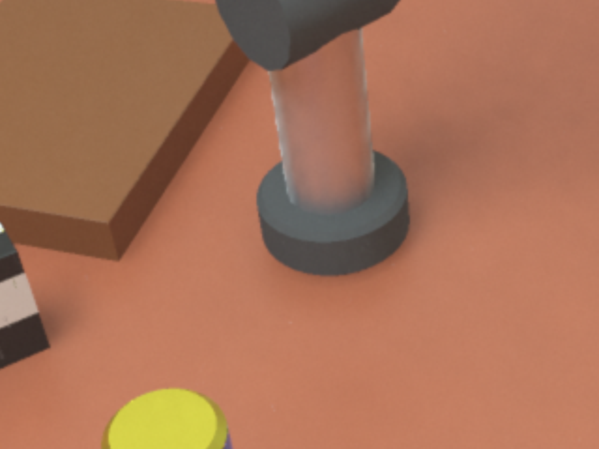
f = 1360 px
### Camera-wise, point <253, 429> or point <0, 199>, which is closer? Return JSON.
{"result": "point <253, 429>"}

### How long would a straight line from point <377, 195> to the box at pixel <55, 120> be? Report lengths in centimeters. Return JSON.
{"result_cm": 23.4}

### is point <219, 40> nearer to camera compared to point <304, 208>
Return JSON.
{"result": false}

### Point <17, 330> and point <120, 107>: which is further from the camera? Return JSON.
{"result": "point <120, 107>"}

